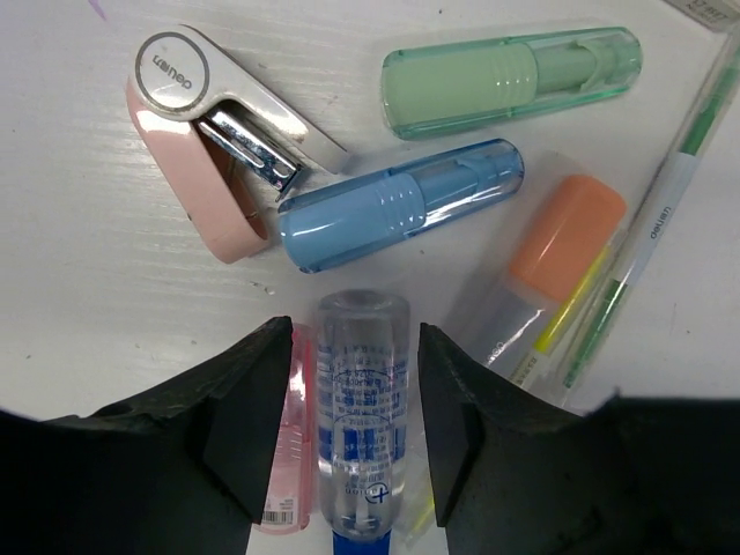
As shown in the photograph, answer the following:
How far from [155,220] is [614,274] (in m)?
0.169

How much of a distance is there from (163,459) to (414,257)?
0.120 meters

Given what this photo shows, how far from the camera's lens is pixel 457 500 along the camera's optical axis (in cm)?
8.1

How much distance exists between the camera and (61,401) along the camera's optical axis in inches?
6.92

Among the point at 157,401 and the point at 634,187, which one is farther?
the point at 634,187

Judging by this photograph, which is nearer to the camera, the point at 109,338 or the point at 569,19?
the point at 569,19

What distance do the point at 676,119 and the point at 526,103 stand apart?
5.8 cm

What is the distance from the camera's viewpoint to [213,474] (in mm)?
79

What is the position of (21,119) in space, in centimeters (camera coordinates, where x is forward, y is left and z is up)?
(15.2, 11.8, 5.5)

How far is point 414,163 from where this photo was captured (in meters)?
0.150

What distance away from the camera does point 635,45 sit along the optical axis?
145 mm

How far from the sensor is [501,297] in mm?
159

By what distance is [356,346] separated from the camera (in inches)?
5.82

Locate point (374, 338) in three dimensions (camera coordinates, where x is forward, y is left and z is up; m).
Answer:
(0.148, -0.001, -0.018)

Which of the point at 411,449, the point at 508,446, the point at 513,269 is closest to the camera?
the point at 508,446

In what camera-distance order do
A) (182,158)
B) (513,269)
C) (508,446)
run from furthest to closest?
1. (513,269)
2. (182,158)
3. (508,446)

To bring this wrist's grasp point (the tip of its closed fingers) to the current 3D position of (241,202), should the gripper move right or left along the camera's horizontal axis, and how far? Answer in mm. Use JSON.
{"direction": "left", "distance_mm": 34}

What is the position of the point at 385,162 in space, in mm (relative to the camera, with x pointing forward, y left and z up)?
(159, -5, 42)

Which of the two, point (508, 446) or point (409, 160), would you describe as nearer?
point (508, 446)

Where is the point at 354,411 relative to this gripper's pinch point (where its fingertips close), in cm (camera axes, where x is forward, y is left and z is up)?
(0.1, -0.1, -2.6)

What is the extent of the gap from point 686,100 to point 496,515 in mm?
163

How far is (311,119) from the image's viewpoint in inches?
6.11

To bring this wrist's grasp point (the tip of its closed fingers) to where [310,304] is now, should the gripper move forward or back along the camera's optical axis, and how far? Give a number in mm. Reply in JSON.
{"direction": "forward", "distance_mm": 20}

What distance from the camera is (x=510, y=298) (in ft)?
0.514

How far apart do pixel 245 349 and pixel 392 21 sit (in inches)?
4.54

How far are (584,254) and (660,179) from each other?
4.4 centimetres

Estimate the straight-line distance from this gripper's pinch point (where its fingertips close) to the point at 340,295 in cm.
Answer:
2.2
